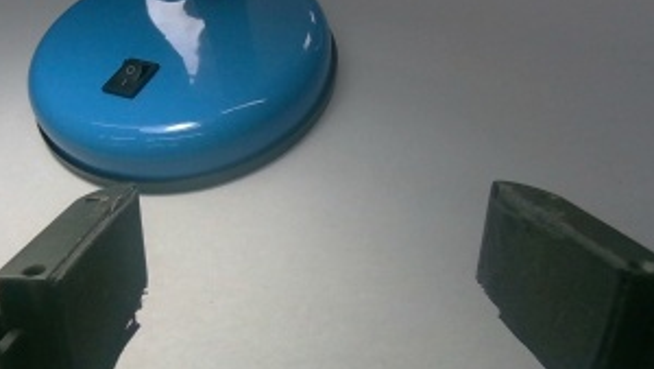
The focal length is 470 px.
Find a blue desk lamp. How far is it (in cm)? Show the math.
Pixel: (184, 62)
Edges: (38, 123), (327, 26)
Span in pixels = sqrt((327 - 38)^2 + (123 - 26)^2) = 305 px
Physical span ≈ 12.9 cm
Distance = focal length * physical span / span in pixels = 470 * 12.9 / 305 = 19.9 cm
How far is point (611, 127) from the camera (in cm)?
18.9
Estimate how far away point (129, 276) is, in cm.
9.1
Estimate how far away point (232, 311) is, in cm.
15.7
